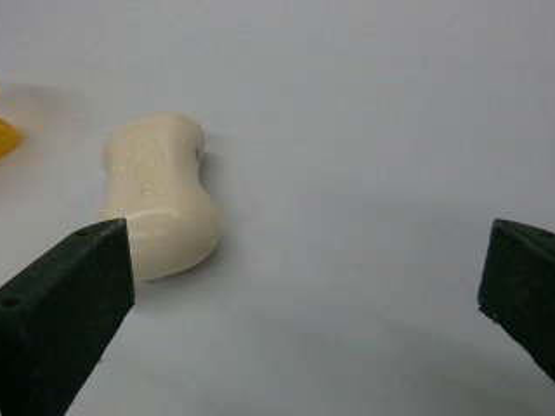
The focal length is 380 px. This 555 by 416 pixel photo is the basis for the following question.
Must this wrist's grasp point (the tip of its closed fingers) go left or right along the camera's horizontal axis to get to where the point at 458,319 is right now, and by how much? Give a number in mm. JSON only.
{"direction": "right", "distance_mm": 53}

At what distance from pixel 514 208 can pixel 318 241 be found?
0.08 metres

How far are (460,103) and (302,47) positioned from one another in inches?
4.82

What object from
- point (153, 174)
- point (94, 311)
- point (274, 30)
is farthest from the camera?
point (274, 30)

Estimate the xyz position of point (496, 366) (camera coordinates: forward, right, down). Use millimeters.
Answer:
(114, 66, 48)

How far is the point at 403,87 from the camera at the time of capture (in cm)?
22.1

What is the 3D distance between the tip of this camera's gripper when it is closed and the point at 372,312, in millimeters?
43

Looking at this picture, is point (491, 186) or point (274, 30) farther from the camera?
point (274, 30)

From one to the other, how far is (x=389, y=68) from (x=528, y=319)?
195 mm

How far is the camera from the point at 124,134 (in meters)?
0.17

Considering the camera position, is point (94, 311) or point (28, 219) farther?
point (28, 219)

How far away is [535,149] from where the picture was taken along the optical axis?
17.3 cm

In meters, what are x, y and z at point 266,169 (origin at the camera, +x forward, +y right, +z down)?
(0.189, -0.006, -0.020)

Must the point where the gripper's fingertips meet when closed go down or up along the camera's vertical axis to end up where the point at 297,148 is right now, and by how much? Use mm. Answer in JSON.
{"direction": "up", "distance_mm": 37}

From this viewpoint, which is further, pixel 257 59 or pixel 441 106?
pixel 257 59

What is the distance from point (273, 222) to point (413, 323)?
6.8 centimetres

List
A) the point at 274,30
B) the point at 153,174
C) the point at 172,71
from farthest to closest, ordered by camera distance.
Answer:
the point at 274,30, the point at 172,71, the point at 153,174

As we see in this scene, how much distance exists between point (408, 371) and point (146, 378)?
0.277 feet

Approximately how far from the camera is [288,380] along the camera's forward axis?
11.9 cm

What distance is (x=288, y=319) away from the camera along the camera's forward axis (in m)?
0.13

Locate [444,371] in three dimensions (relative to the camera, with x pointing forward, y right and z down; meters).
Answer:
(0.115, 0.051, 0.050)

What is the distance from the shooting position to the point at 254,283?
0.14m

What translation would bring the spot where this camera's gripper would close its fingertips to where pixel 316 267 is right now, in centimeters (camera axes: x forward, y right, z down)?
(3.3, 0.8, 1.7)

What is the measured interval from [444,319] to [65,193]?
7.42 inches

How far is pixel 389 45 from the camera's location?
0.26m

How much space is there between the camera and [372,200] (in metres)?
0.17

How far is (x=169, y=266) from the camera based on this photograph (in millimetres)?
135
